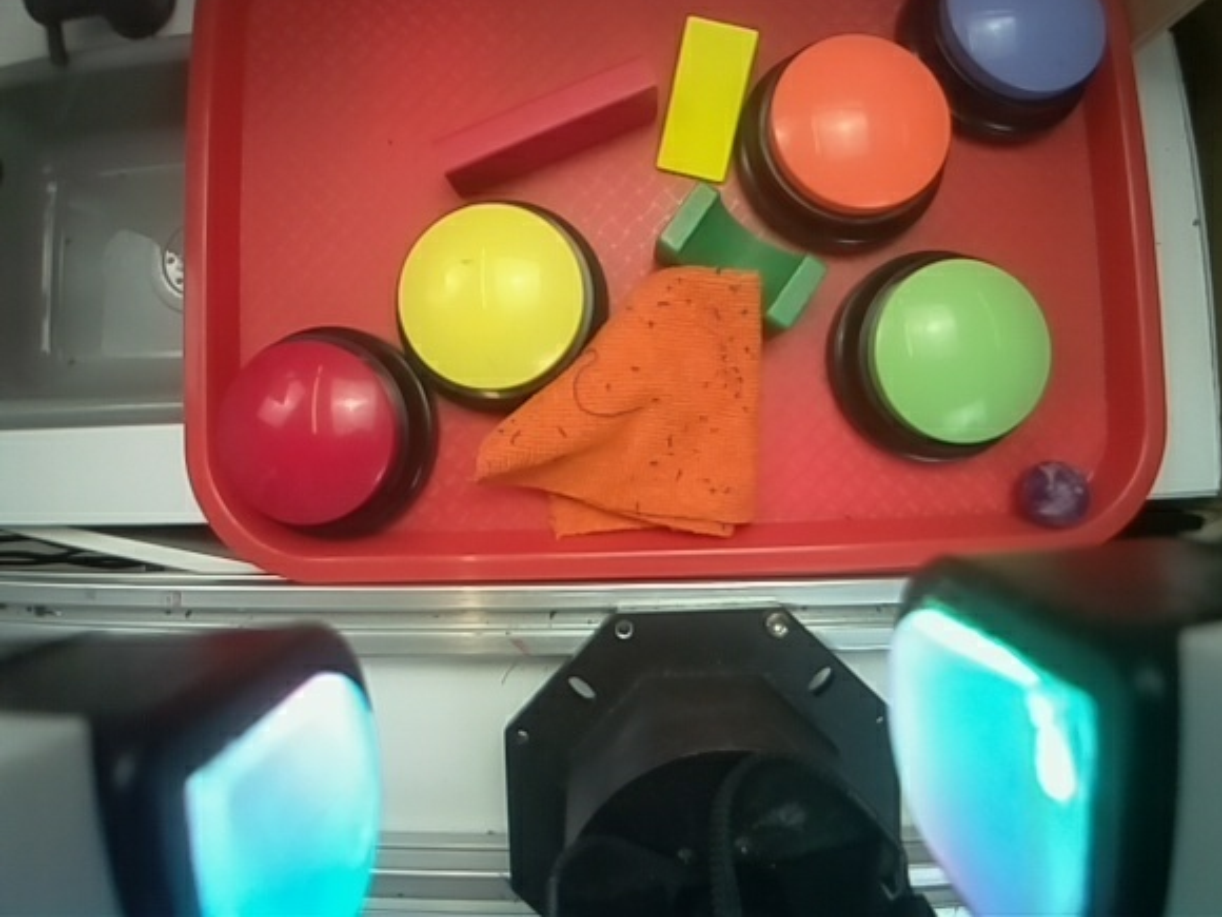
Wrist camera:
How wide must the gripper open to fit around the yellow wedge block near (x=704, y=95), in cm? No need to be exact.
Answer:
Approx. 3 cm
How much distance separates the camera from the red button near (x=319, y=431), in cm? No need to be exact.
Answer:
Approx. 25 cm
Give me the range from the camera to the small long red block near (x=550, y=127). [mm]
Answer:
Approx. 265 mm
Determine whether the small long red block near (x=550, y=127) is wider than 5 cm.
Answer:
No
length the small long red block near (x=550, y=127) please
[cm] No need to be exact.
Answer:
Approx. 9 cm
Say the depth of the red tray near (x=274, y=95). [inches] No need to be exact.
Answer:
Approx. 11 in
